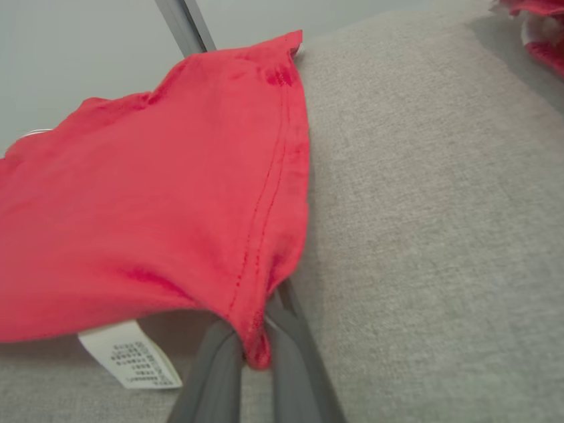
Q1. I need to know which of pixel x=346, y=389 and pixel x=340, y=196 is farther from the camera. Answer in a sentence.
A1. Between pixel x=340, y=196 and pixel x=346, y=389, the one that lies farther from the camera is pixel x=340, y=196.

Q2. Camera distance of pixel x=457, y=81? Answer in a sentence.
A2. Relative to the camera, pixel x=457, y=81 sits at a depth of 8 in.

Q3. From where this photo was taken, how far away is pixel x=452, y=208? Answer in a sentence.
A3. Pixel x=452, y=208 appears at a camera distance of 5 in.

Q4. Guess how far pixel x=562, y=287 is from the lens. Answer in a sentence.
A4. Pixel x=562, y=287 sits 4 in from the camera.

